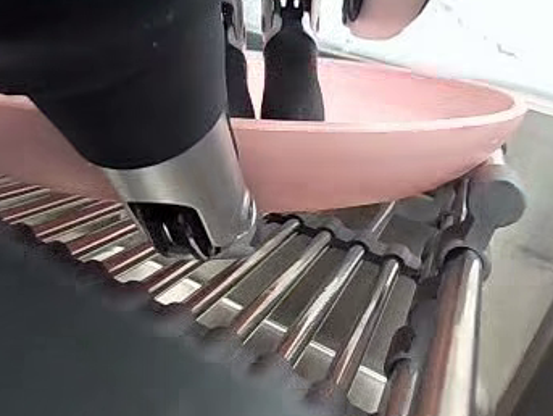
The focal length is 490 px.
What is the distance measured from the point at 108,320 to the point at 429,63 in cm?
45.1

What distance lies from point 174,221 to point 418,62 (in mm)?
423

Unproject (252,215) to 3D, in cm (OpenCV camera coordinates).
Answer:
(-0.5, 0.1, 9.7)

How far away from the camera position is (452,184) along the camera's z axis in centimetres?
12.7

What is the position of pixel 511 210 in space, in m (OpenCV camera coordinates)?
(0.049, 0.000, 0.109)

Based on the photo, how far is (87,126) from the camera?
65 mm

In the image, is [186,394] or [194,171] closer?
[186,394]

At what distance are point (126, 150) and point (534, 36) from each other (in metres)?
0.446

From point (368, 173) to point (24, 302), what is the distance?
70 millimetres

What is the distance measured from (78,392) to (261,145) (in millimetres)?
54

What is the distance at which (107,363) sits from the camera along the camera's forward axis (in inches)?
2.13

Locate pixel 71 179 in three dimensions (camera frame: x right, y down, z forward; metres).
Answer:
(-0.040, -0.005, 0.092)

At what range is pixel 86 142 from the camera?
0.224 ft

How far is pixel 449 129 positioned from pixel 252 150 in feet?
0.135

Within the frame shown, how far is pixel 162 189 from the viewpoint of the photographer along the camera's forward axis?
0.078 metres

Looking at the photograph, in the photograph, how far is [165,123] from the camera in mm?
68

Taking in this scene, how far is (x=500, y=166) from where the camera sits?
0.120m

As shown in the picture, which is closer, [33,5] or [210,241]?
[33,5]

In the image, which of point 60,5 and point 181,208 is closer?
point 60,5

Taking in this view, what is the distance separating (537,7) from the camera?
421 millimetres

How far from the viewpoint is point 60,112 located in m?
0.062
